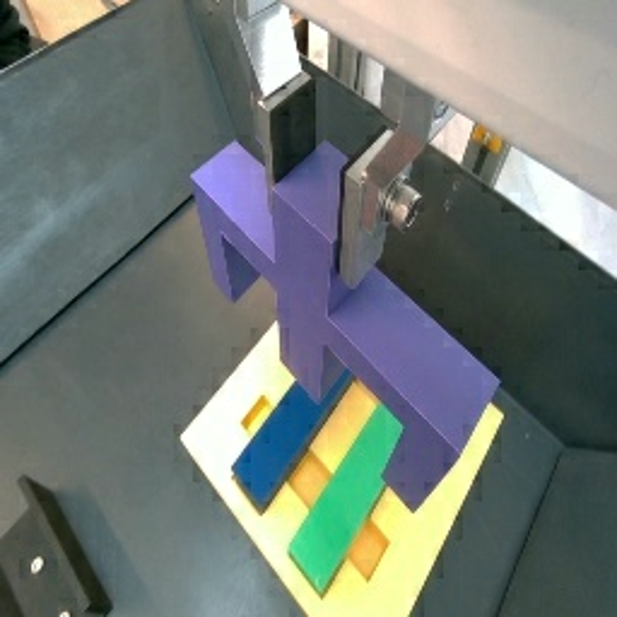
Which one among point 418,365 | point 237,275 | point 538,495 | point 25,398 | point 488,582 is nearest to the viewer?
point 418,365

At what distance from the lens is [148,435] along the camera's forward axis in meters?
0.420

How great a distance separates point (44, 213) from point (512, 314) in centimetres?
56.4

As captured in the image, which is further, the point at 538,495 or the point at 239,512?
the point at 538,495

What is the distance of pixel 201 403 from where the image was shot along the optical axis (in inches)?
17.14

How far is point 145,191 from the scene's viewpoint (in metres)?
0.531

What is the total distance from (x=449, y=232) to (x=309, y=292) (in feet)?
1.020

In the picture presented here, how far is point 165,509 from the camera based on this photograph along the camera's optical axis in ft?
1.272

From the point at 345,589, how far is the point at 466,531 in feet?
0.486

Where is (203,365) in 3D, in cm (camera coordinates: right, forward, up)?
(-11.9, 45.6, -5.2)

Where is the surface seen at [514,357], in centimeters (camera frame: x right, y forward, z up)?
(24.0, 42.1, -4.2)

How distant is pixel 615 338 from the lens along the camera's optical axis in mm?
346

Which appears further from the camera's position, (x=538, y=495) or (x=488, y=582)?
(x=538, y=495)

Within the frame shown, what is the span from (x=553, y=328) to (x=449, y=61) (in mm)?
393

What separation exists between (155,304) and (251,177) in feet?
1.118

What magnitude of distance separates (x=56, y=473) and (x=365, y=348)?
0.400 m

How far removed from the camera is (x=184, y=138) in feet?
1.834

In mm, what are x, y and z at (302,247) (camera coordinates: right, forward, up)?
(0, 149, 18)

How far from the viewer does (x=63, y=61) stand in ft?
1.569

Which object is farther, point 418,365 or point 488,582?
point 488,582

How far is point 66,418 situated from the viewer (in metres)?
0.427

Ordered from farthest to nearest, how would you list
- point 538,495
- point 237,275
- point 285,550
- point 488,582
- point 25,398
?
point 25,398
point 538,495
point 488,582
point 285,550
point 237,275

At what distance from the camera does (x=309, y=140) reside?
15.0cm
